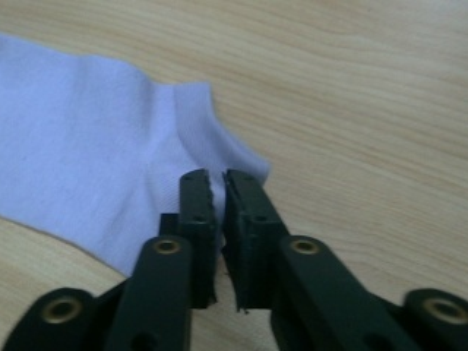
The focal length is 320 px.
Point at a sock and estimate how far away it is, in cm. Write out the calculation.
Position in the image: (38, 133)
Edge pixels: (30, 226), (101, 58)
Span in pixels = √((101 - 30)² + (226 - 58)²) = 182 px
True span ≈ 8.2 cm
Depth = focal length × true span / span in pixels = 320 × 8.2 / 182 = 14.4 cm
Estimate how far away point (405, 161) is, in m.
0.141
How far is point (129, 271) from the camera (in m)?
0.105
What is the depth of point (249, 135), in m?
0.145
